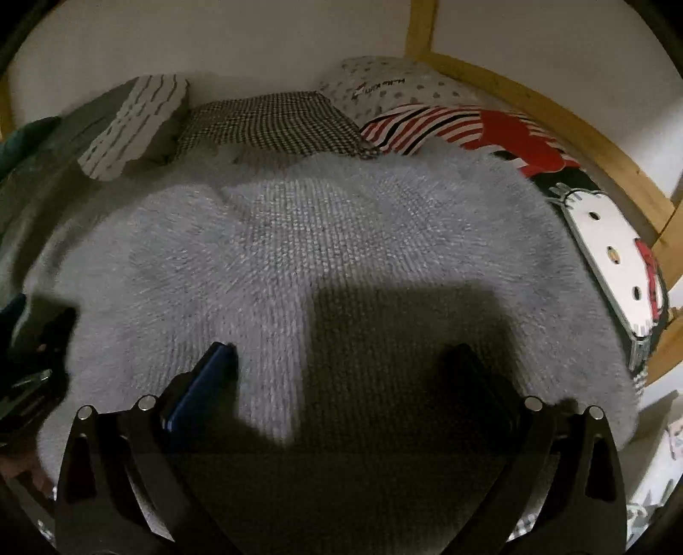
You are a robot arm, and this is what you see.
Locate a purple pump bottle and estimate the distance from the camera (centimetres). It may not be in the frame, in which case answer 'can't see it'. can't see it
